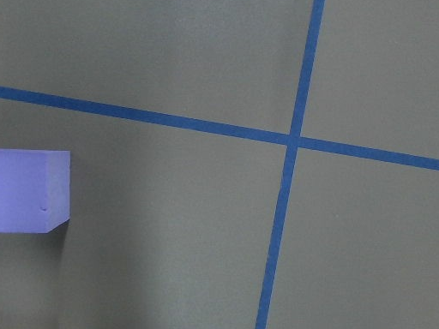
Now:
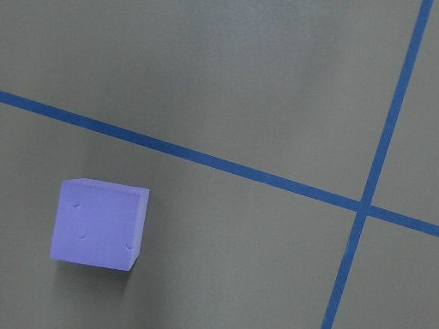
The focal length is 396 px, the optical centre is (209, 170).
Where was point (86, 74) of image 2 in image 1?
out of view
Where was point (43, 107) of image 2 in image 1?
out of view
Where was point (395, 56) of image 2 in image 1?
out of view
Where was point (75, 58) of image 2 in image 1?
out of view
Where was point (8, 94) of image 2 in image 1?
out of view
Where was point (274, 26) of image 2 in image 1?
out of view
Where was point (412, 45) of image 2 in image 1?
out of view
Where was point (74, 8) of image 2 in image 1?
out of view
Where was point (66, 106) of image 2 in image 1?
out of view
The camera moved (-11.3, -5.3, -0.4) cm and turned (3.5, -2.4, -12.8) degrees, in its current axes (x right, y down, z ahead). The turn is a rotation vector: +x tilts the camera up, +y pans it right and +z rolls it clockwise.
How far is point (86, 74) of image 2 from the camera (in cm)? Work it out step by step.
Match in image 1: out of view, so can't triangulate
Depth by eye ≈ 36.3 cm
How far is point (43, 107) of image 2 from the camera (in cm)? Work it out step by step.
Match in image 1: out of view, so can't triangulate
Depth by eye ≈ 36.1 cm
